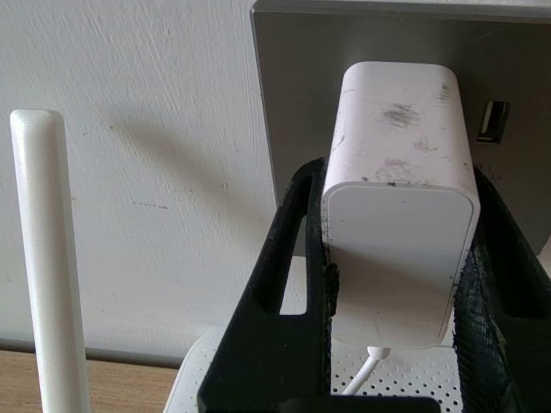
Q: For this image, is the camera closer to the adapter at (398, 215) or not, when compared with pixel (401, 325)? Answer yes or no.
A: yes
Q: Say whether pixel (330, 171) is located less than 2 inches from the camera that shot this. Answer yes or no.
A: no
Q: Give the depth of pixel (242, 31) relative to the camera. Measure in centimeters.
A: Around 13.9 centimeters.
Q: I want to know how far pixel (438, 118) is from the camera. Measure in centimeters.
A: The depth is 10.2 centimeters.
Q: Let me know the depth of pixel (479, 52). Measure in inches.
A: About 4.5 inches.
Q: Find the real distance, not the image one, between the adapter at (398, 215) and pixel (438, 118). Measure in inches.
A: I get 1.0 inches.
